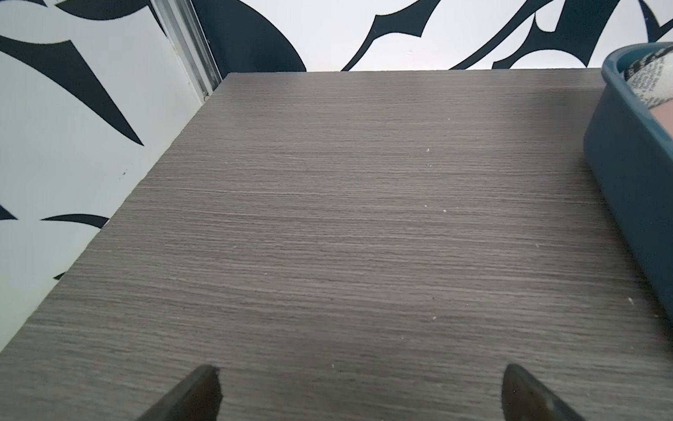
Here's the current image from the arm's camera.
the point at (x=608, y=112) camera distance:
0.197 m.
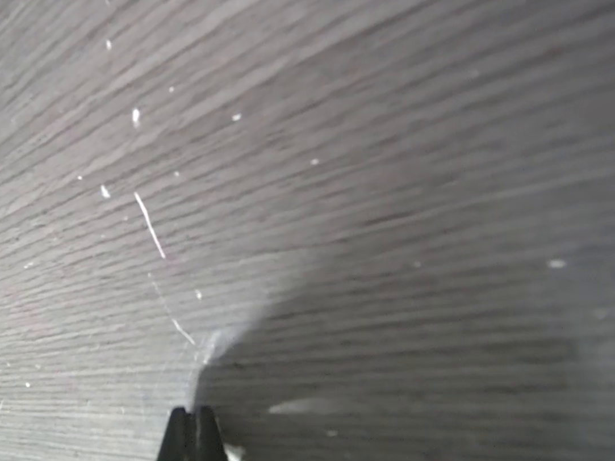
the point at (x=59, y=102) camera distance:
0.086 m.
